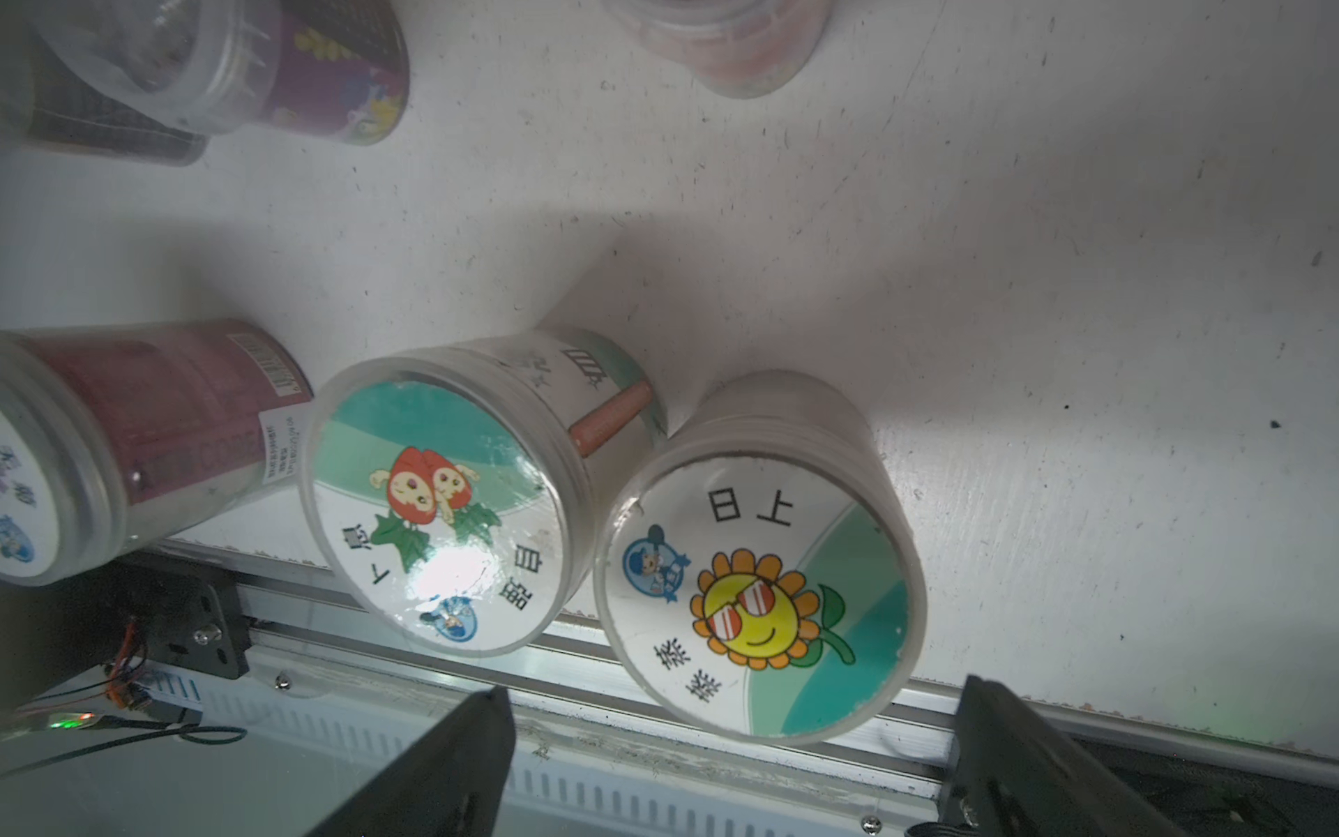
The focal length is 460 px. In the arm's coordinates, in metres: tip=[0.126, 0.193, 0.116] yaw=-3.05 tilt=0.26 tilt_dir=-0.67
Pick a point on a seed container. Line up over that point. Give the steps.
Seed container: pixel (759, 572)
Spot straight below the gripper: (719, 664)
Error right in the picture ~ 0.008 m
Error up in the picture ~ 0.023 m
Picture right, in the arm's axes = (cos(yaw), sin(yaw)) = (cos(-3.05), sin(-3.05)) = (-0.996, -0.091)
Picture up, in the arm's axes = (-sin(yaw), cos(yaw)) = (0.091, -0.996)
Move = error right * picture right + error up * picture up = 0.008 * (-0.996, -0.091) + 0.023 * (0.091, -0.996) = (-0.006, -0.024) m
New position = tip + move = (0.126, 0.193) + (-0.006, -0.024) = (0.120, 0.169) m
Length of the move = sqrt((-0.006)**2 + (-0.024)**2) = 0.025 m
Lined up already (within 0.02 m)? 0.025 >= 0.02, so no
